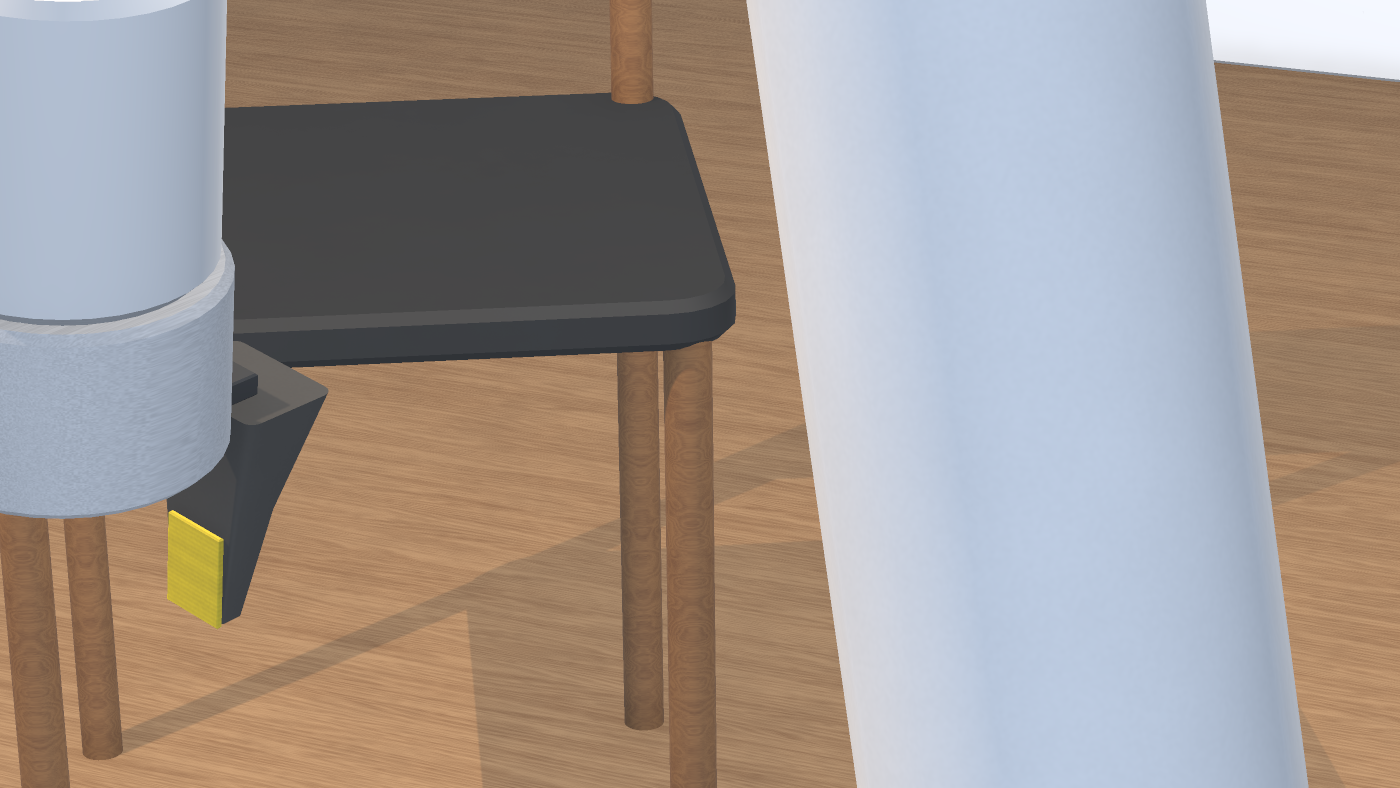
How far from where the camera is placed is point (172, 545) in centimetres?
86.3

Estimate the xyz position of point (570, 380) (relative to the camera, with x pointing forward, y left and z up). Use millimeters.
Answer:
(3174, 114, 12)

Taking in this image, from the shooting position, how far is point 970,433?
1.161ft

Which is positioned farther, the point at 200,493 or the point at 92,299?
the point at 200,493

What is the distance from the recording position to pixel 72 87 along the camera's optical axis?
0.729m

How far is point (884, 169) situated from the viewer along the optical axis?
0.355 m

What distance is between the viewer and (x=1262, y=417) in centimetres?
307.5

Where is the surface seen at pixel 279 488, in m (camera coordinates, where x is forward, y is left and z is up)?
(0.852, 0.100, -0.022)

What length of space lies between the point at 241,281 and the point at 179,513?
3.959 ft

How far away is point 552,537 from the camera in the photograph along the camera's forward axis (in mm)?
2855

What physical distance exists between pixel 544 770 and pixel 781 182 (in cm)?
213.6

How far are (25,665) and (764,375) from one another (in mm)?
1217

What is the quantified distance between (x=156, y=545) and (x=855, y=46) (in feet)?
8.328

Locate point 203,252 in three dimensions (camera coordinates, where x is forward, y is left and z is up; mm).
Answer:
(771, 106, 30)

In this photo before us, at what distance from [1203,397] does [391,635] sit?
7.720ft

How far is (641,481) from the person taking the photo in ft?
8.100

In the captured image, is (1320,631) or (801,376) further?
(1320,631)

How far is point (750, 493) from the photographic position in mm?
2933

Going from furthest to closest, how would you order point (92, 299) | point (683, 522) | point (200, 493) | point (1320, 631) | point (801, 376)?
point (1320, 631)
point (683, 522)
point (200, 493)
point (92, 299)
point (801, 376)

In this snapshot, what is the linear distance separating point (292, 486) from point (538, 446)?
21.5 cm

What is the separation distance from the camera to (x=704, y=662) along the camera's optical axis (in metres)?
2.103

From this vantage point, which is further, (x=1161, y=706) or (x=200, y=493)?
(x=200, y=493)

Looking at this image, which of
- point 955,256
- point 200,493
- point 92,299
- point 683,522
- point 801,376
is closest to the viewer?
point 955,256
